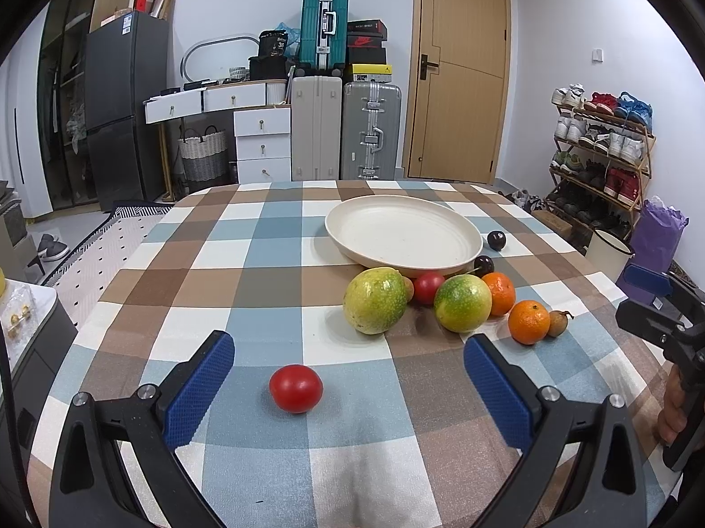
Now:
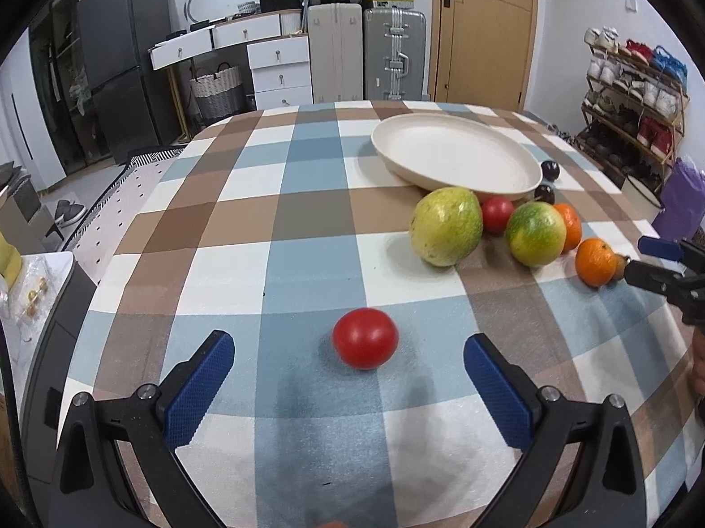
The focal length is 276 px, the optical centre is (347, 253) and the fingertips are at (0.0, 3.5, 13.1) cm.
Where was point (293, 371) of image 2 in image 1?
[239, 411]
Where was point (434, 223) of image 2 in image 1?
[359, 298]
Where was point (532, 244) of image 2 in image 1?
[454, 313]
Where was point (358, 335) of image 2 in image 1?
[288, 385]
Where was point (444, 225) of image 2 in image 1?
[367, 300]
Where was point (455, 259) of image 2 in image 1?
[380, 328]
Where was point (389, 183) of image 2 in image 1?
[337, 262]
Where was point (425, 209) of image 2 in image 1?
[353, 286]
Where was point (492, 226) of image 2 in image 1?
[423, 298]
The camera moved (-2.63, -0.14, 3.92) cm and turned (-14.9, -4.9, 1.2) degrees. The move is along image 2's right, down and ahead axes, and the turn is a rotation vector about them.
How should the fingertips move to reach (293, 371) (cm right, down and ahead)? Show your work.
Same point in image 1: (239, 411)
Lens distortion: too large to triangulate
Depth ~ 13.9 cm
Right of the camera ~ -3.0 cm
Down from the camera ~ 6.4 cm
Offset = (right, down, depth) - fingertips = (-3.0, 6.4, 13.9) - (0.0, 3.5, 13.1) = (-3.0, 2.9, 0.8) cm
Between the fingers? no
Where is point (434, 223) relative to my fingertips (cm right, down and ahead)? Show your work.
Same point in image 1: (359, 298)
Lens distortion: small
Corrected for the turn = (359, 298) rotated by (14.9, 4.9, -1.2) degrees = (383, 225)
Shift in x = 383 - 434 = -51 px
Pixels from centre = 383 - 347 = 36 px
Depth = (focal length * move right - pixels from centre * move ahead) / shift = (276 * (-2.63) - 36 * 3.92) / (-51) = (-725.88 - 141.12) / (-51) = -867 / (-51) = 17.0 cm
Right of the camera ~ 5.5 cm
Down from the camera ~ -2.0 cm
Offset = (right, down, depth) - fingertips = (5.5, -2.0, 17.0) - (0.0, 3.5, 13.1) = (5.5, -5.5, 3.9) cm
Between the fingers? no
